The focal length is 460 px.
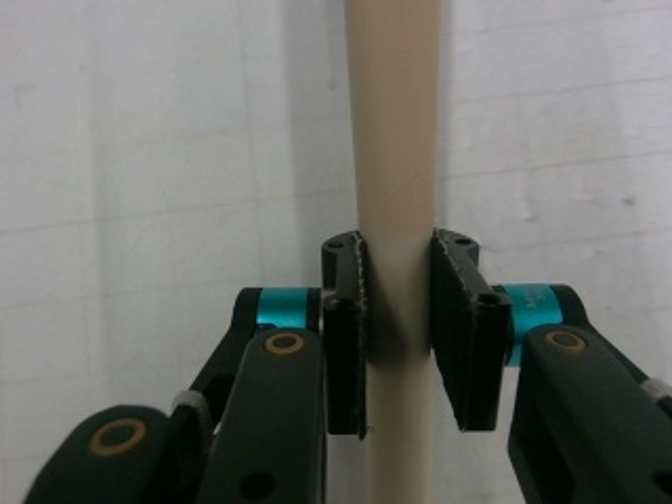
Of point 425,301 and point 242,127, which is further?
point 242,127

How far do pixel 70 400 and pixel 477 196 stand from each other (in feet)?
0.383

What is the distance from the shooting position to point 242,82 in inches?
4.88

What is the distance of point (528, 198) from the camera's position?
0.115 metres

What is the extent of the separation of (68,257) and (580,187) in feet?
0.442

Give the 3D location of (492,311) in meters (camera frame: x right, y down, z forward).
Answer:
(0.023, 0.009, 0.067)

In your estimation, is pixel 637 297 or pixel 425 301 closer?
pixel 425 301

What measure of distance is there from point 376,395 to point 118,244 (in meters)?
0.078

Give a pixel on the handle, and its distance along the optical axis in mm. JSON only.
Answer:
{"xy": [395, 127], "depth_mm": 85}

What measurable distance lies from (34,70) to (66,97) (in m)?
0.013

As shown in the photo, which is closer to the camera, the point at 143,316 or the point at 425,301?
the point at 425,301

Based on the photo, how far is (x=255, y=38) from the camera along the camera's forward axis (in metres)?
0.125

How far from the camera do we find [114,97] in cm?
12.6

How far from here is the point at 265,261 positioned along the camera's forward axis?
0.118 metres

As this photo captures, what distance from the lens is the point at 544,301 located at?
7.1cm

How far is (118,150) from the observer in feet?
0.409

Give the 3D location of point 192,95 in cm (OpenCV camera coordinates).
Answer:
(-3.9, -4.3, 12.5)

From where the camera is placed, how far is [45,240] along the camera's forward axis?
12.3 centimetres
